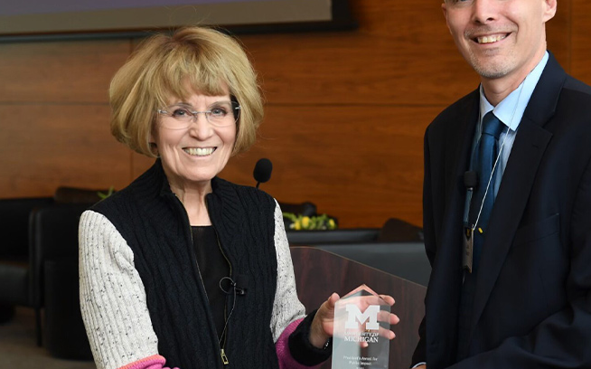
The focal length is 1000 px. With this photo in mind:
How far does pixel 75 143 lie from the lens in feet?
24.8

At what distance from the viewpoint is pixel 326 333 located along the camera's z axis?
6.36 ft

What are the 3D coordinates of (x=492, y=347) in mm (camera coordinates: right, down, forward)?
(314, 261, 1583)

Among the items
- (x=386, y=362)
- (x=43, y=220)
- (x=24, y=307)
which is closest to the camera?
(x=386, y=362)

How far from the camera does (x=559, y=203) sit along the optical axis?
1528mm

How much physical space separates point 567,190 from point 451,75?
392cm

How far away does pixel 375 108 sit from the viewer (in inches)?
228

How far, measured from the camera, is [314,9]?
5.86m

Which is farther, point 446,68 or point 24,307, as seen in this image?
point 24,307

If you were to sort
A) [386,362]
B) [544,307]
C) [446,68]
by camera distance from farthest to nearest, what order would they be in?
[446,68] > [386,362] > [544,307]

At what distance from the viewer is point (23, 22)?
7.72 m

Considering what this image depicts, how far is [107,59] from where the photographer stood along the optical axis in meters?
7.25

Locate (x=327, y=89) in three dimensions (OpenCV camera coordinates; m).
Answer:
(0.19, -0.57, 6.03)

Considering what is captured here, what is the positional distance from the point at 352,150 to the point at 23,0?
3187 mm

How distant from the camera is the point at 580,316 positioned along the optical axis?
1.47 metres

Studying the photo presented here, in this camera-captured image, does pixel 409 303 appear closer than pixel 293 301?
No

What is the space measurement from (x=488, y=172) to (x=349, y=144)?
4.30m

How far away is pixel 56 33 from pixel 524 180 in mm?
6382

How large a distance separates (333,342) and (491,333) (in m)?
0.34

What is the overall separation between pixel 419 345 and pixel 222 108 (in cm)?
58

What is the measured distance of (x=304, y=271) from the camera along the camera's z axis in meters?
2.76

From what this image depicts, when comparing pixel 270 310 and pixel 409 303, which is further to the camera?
pixel 409 303

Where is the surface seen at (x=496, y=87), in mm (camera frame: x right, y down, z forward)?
(339, -164, 1671)
